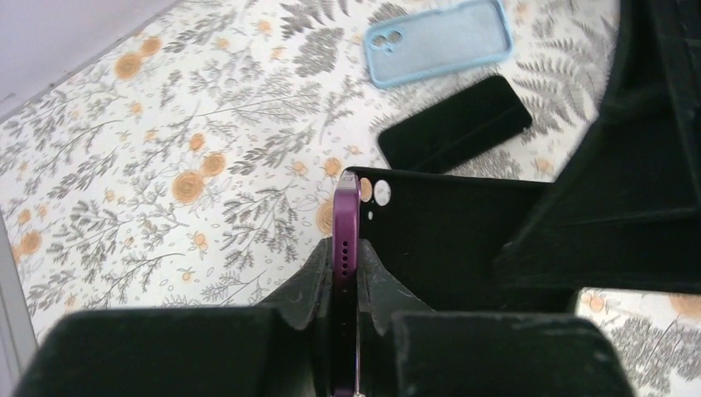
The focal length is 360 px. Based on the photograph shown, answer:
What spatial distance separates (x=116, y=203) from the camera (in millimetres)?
428

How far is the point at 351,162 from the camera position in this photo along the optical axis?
38.3cm

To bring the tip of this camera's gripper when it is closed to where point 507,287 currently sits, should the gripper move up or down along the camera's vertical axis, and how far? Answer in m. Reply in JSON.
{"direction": "down", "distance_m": 0.018}

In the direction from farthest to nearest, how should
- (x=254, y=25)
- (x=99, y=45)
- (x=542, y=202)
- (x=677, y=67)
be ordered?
(x=99, y=45), (x=254, y=25), (x=542, y=202), (x=677, y=67)

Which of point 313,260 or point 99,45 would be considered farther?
point 99,45

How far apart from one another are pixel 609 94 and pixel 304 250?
30.1cm

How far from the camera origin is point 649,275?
0.372 ft

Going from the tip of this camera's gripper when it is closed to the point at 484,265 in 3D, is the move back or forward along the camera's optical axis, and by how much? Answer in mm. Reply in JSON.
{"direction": "forward", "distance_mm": 24}

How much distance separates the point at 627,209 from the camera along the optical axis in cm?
12.1

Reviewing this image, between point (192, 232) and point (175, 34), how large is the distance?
0.27 meters

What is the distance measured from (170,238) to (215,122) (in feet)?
0.48

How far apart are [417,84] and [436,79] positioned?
0.068 feet

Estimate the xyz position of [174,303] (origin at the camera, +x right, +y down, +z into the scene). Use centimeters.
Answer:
(-19.5, 11.1, 38.8)

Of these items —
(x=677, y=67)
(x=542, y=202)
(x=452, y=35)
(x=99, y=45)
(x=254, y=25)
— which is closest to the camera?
(x=677, y=67)

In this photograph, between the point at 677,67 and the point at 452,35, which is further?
the point at 452,35

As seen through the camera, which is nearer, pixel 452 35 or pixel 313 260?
pixel 313 260

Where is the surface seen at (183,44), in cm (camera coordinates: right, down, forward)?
(-22.1, -20.6, 46.0)

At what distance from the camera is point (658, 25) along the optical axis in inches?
4.12

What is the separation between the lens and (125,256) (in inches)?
16.20

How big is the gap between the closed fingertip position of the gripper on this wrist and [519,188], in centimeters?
8.4

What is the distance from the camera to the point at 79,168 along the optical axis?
0.45 metres

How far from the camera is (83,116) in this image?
46.7 cm

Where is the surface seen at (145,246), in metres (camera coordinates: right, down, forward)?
(-0.240, 0.052, 0.409)

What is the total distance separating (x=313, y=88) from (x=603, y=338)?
0.41 meters

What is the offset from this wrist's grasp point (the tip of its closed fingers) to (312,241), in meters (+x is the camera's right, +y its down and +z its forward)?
(-0.039, 0.022, 0.224)

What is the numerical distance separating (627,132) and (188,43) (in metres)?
0.49

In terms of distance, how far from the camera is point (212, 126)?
1.396 ft
